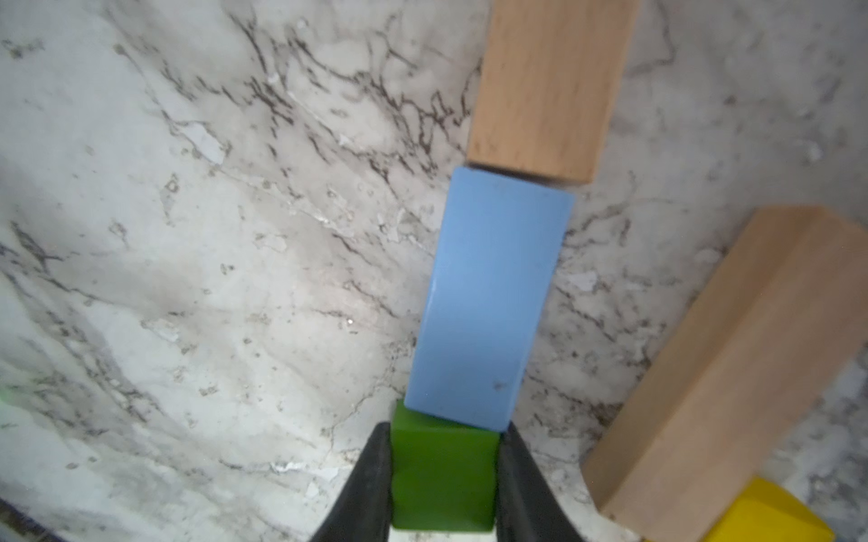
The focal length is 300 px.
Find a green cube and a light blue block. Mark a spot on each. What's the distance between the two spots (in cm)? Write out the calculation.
Green cube: at (444, 454), depth ≈ 8.2 cm
Light blue block: at (504, 217), depth ≈ 7.1 cm
Difference across the image ≈ 6.0 cm
Depth difference = 8.2 - 7.1 = 1.1 cm
Distance = √(difference across the image² + depth difference²) = √(6.0² + 1.1²) = 6.1 cm
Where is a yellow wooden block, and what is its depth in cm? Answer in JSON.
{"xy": [766, 516], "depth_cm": 8.2}
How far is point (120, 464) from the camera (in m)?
0.112
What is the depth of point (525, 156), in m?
0.068
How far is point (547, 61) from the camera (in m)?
0.064
